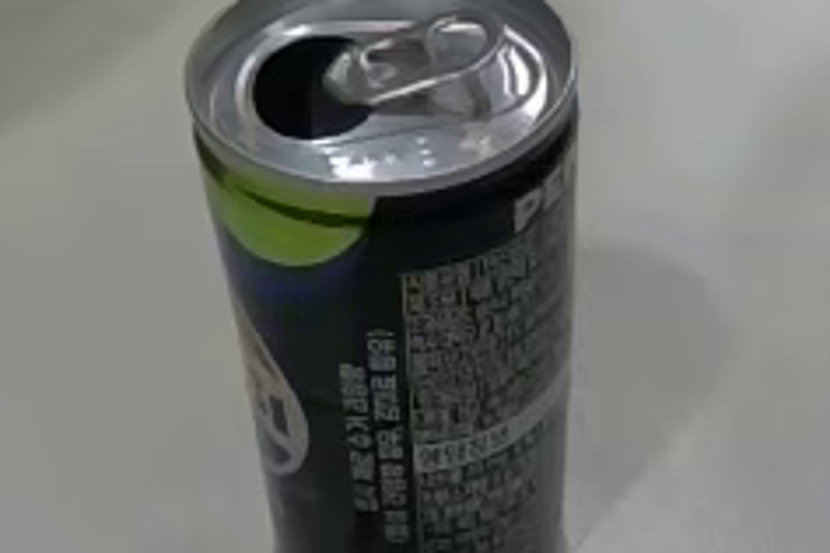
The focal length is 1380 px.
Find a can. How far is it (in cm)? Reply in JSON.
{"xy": [390, 299], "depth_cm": 17.9}
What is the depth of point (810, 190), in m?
0.32
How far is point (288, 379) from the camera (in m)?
0.20
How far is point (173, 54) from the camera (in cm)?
37.1
